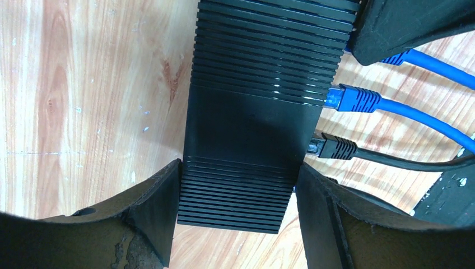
From the jaws, how far left or right is the black plug? Answer: right: 2.2 inches
Is the switch on the gripper's line, within 1 inch? Write 1 for yes and 0 for no. Answer: 0
